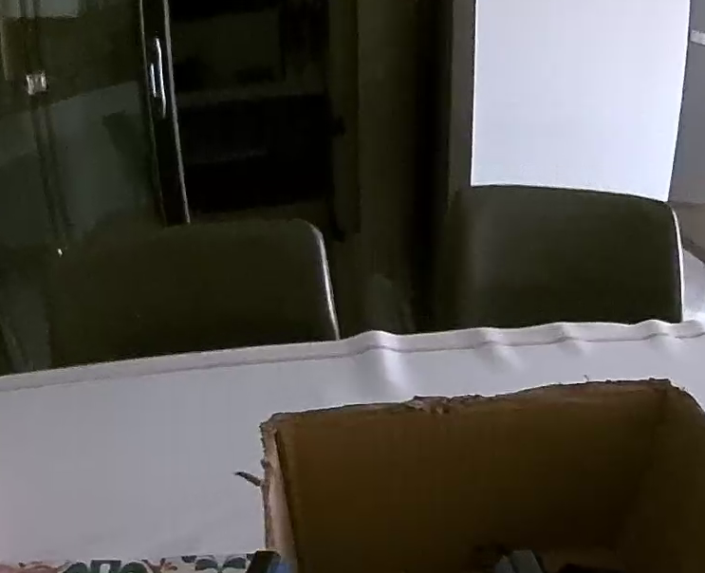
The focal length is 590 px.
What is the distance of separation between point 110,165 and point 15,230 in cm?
35.6

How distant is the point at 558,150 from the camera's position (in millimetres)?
1425

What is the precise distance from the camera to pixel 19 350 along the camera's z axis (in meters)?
1.640

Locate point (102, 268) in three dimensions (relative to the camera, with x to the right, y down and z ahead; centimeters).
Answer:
(-31.1, -3.5, 68.5)

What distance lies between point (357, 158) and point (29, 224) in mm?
947

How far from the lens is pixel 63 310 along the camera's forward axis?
2.239ft

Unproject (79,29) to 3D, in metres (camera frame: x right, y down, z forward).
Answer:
(-0.694, -0.696, 1.289)

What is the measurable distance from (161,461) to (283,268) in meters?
0.282

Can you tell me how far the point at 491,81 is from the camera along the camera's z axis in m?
1.334

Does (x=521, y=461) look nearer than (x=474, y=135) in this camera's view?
Yes

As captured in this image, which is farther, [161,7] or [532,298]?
[161,7]

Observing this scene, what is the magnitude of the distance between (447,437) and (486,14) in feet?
4.087

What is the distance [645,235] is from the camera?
0.818 m

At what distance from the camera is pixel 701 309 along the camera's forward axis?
2.324 m

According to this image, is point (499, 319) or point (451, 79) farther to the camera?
point (451, 79)

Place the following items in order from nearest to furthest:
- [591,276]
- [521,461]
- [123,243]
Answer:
[521,461], [123,243], [591,276]

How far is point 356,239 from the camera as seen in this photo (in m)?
1.736

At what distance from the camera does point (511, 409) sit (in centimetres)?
28.9

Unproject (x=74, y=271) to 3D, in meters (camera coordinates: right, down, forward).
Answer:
(-0.351, -0.033, 0.685)

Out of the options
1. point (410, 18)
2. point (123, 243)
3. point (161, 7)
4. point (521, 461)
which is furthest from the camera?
point (410, 18)

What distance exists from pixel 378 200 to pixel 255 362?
1130 millimetres

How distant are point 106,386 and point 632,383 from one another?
0.522m

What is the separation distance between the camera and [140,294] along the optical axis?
0.683 m
